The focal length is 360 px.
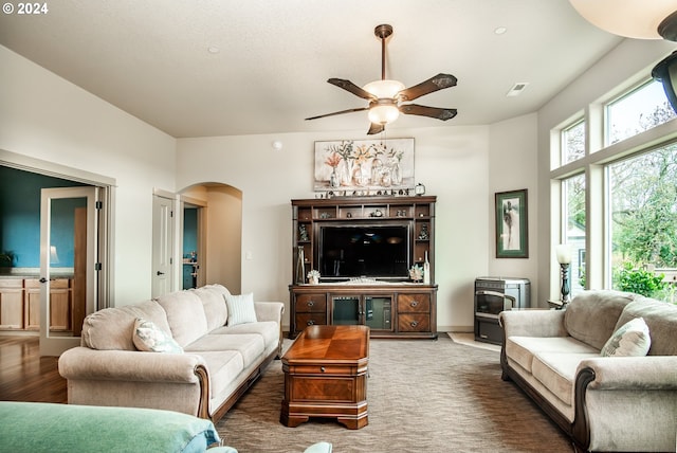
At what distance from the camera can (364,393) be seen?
2.72 meters

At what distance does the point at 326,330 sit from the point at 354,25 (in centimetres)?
282

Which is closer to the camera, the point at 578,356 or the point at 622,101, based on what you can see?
the point at 578,356

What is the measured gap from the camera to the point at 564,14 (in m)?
2.81

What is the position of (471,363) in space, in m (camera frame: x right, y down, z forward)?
(1.50, 1.55, 4.04)

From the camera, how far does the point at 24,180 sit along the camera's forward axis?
5902mm

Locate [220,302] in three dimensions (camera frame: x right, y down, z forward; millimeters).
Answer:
(-1301, 834, 3945)

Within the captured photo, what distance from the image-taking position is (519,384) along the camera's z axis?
3135 mm

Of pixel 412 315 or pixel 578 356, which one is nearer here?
pixel 578 356

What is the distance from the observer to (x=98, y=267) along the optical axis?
452 cm

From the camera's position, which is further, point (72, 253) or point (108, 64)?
point (72, 253)

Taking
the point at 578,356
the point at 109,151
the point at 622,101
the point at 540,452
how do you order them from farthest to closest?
the point at 109,151 → the point at 622,101 → the point at 578,356 → the point at 540,452

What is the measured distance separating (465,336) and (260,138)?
4465mm

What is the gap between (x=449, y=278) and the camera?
552cm

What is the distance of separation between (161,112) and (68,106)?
44.8 inches

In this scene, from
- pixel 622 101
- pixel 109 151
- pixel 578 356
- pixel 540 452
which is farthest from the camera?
pixel 109 151

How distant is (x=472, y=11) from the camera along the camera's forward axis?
109 inches

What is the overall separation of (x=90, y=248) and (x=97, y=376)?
2.81 metres

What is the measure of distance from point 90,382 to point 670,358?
3598mm

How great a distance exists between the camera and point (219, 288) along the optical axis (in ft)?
13.7

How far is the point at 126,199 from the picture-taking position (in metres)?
4.90

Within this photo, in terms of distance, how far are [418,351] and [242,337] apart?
227cm

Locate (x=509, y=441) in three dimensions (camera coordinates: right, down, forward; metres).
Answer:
(1.16, 1.46, 2.43)
